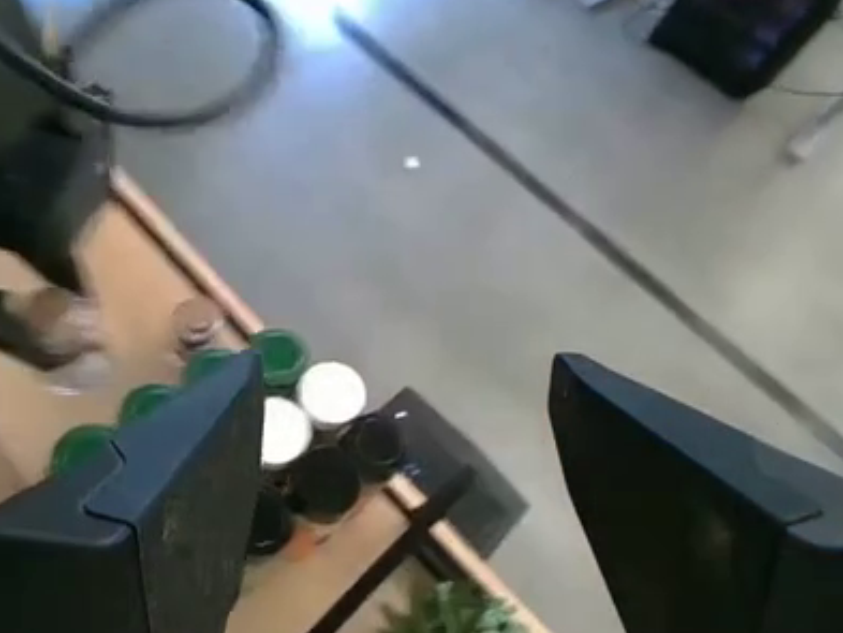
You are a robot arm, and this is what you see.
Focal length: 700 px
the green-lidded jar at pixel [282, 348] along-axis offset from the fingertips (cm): 34.0
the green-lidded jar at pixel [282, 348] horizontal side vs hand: left
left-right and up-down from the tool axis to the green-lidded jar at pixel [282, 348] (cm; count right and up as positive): (-5.6, -17.3)
